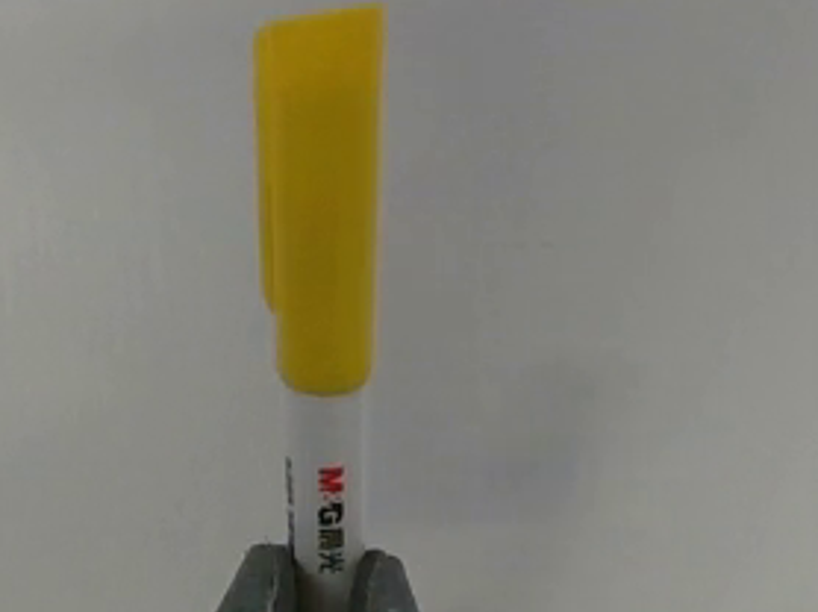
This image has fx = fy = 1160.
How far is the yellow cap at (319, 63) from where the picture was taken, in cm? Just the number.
11.2
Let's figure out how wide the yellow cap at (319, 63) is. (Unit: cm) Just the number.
1.2
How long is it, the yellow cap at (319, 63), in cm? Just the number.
4.0
